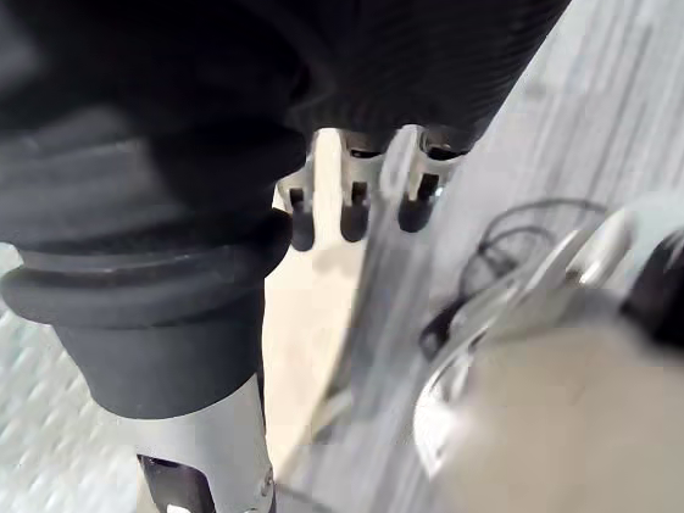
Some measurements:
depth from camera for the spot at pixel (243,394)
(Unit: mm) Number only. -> 73
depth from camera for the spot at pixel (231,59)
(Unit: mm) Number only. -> 49
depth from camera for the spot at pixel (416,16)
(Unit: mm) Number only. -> 66
